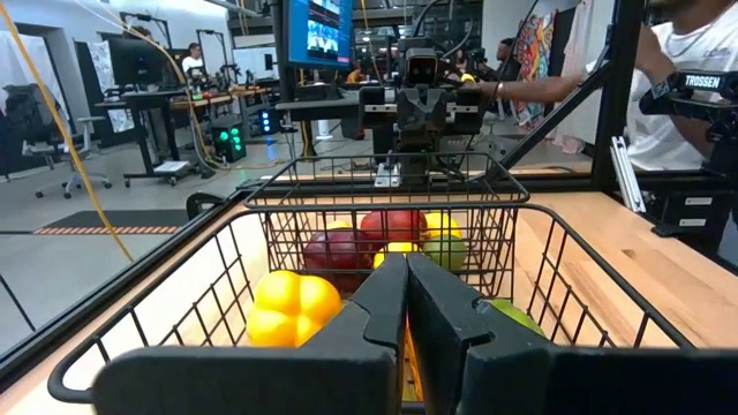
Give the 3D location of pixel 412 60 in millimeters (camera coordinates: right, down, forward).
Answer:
(61, -227, 561)

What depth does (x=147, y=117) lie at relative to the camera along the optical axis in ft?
15.746

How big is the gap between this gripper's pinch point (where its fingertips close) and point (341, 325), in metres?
0.047

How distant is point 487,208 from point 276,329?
0.205 meters

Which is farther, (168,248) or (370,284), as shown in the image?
(168,248)

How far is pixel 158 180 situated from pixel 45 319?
9.981ft

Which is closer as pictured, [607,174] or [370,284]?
[370,284]

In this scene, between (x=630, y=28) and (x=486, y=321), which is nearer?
(x=486, y=321)

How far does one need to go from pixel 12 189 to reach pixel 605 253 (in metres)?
6.226

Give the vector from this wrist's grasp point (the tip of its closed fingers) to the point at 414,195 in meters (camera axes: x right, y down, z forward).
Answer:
(0.072, -0.050, 0.614)

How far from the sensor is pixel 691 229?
0.669m

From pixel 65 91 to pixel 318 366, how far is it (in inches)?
249.48

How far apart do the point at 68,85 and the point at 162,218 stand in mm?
2907

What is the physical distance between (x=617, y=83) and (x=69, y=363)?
0.854 meters

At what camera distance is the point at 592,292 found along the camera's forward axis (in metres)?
0.394

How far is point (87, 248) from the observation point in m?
2.902

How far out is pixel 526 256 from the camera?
1.549ft

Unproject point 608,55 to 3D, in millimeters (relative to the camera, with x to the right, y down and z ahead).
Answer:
(438, -288, 685)

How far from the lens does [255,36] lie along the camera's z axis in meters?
5.370

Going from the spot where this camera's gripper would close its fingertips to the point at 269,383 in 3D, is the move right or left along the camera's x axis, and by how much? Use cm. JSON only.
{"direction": "left", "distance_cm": 2.0}

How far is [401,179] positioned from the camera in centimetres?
75.9

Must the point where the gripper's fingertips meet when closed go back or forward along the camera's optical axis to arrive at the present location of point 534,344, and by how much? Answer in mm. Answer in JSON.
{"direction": "back", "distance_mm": 52}

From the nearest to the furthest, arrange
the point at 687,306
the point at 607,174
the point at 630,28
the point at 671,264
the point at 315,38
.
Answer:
the point at 687,306 < the point at 671,264 < the point at 630,28 < the point at 607,174 < the point at 315,38

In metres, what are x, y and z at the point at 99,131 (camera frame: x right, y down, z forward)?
(-3.610, -1.053, 4.898)

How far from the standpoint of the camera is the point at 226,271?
1.109 feet

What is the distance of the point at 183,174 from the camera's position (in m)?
4.757

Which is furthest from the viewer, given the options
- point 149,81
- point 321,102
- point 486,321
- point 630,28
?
point 149,81
